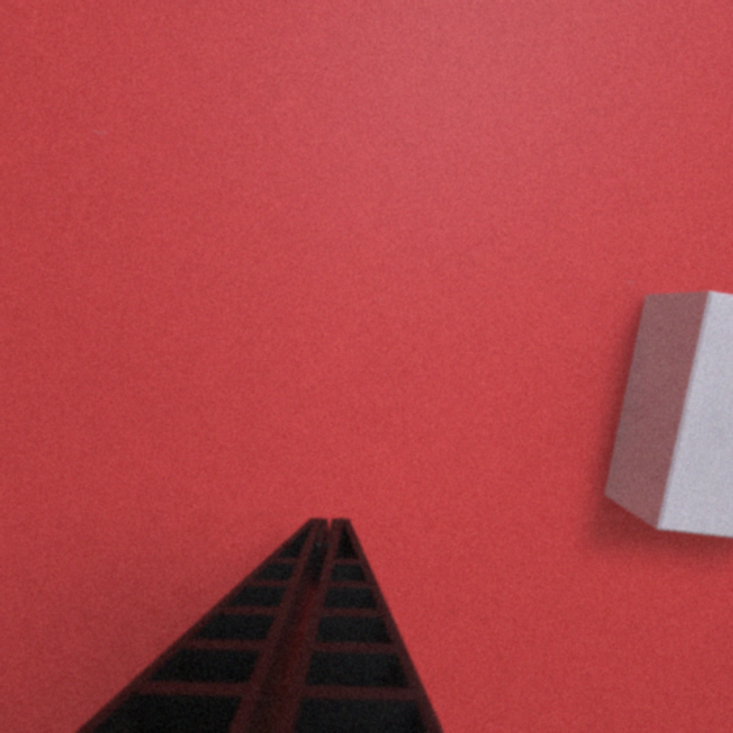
### From this vantage point, how far off is the box @ (678, 416)? Use millimeters. A rough figure will do. Number only.
161

### How far back from the lens is the spot at pixel (385, 289)? Use millimeters. A rough figure will do. Number only.
178

### From where this photo was taken, how far away is the spot at pixel (77, 314)? Use millimeters. A rough figure will do. Number only.
170

### What distance separates the spot at pixel (199, 224) from the camera? Use millimeters. A rough figure will do. Number only.
170

### Please report the distance between the lens and the spot at pixel (72, 626). Use millimeters. A rough figure will do. Number only.
182

